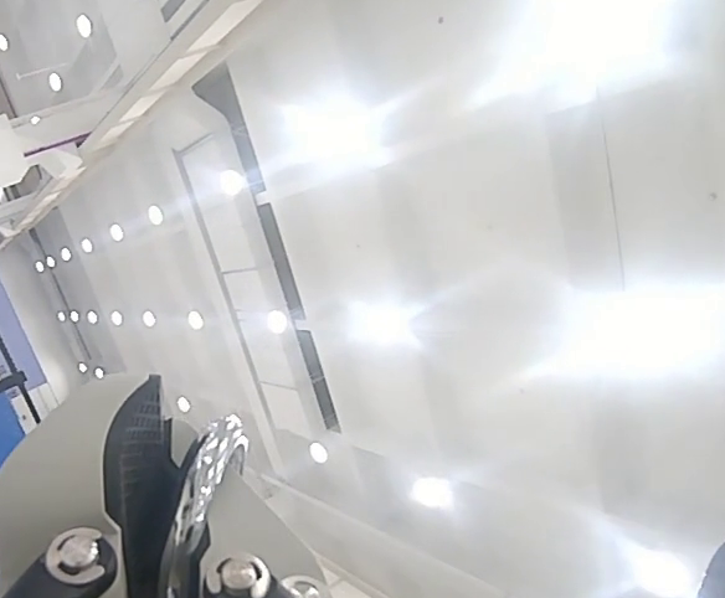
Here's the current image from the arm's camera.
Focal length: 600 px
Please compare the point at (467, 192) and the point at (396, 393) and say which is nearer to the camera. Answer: The point at (467, 192).
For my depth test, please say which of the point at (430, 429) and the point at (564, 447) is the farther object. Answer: The point at (430, 429).
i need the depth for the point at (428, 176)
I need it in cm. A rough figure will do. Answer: About 573 centimeters.
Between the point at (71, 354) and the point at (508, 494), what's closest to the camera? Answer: The point at (508, 494).
